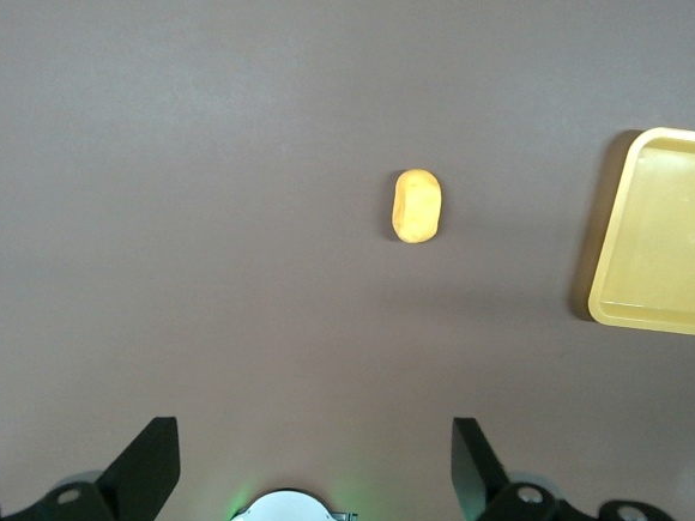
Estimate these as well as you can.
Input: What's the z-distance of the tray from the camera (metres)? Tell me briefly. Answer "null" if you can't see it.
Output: 0.626 metres.
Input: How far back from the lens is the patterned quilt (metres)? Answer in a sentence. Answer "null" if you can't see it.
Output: null
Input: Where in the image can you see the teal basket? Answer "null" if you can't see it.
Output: null
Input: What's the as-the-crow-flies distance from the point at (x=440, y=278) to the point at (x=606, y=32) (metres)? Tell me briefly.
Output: Just about 0.363 metres.
